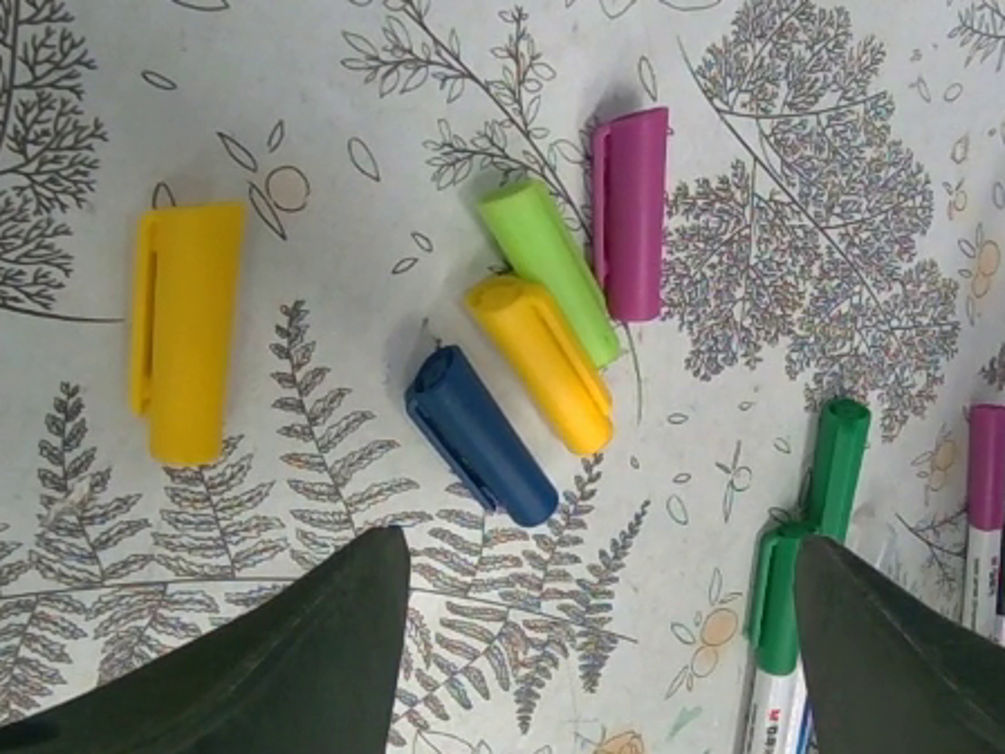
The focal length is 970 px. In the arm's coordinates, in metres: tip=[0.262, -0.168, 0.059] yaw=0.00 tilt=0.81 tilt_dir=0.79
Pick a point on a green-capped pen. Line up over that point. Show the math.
Green-capped pen: at (521, 209)
Where the gripper would land: (469, 467)
Error right in the picture ≈ 0.011 m
Error up in the picture ≈ 0.048 m
Picture right, in the arm's axes = (cos(yaw), sin(yaw)) = (cos(0.00), sin(0.00)) = (1.000, 0.000)
Picture up, in the arm's axes = (-sin(yaw), cos(yaw)) = (0.000, 1.000)
Move = error right × picture right + error up × picture up = 0.011 × (1.000, 0.000) + 0.048 × (0.000, 1.000) = (0.011, 0.048) m
New position = tip + move = (0.262, -0.168) + (0.011, 0.048) = (0.273, -0.120) m
Distance to move = √(0.011² + 0.048²) = 0.049 m
Lined up before moving (within 0.02 m)? 0.049 ≥ 0.02, so no
